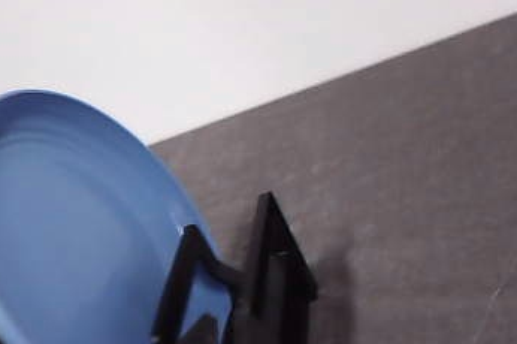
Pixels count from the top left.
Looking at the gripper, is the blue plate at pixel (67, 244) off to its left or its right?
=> Left
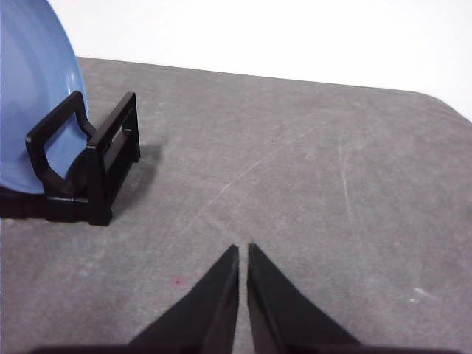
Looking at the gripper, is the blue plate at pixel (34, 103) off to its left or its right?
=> Left
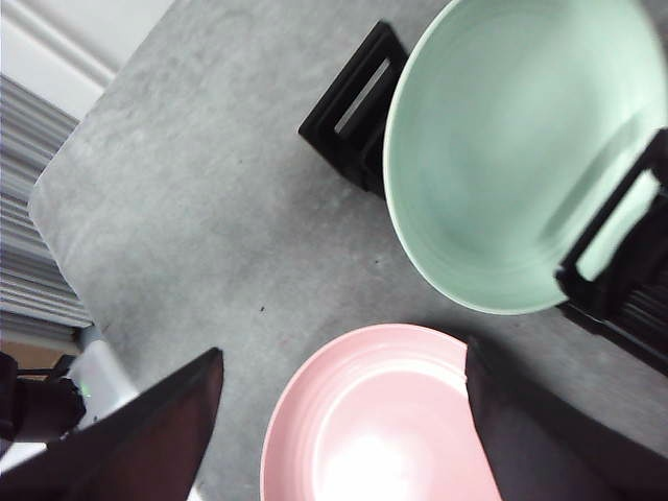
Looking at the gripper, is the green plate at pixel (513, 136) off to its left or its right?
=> Right
